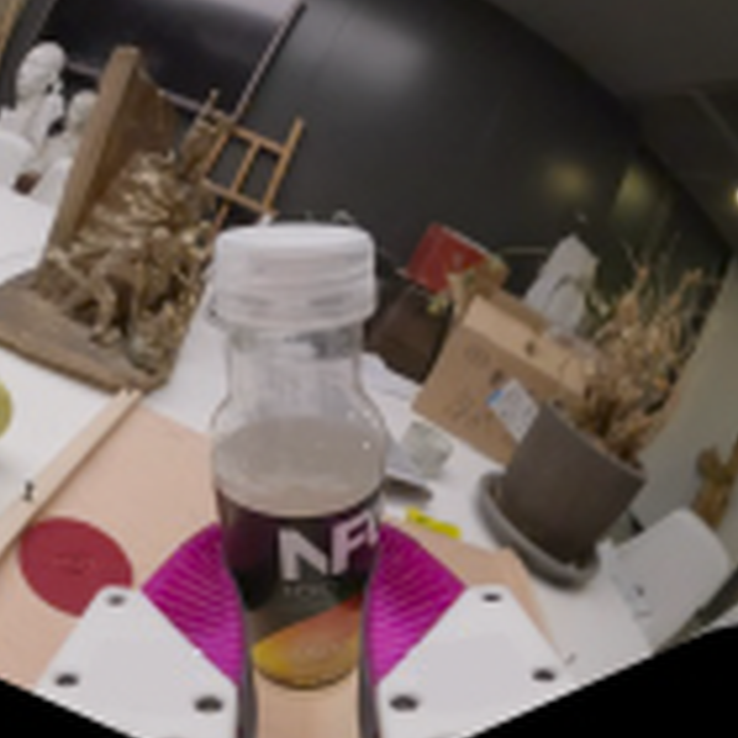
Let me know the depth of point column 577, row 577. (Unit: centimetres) 58 centimeters
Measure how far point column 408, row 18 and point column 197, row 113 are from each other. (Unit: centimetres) 134 centimeters
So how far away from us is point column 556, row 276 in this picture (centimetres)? 229 centimeters
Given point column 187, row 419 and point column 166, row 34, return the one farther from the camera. point column 166, row 34
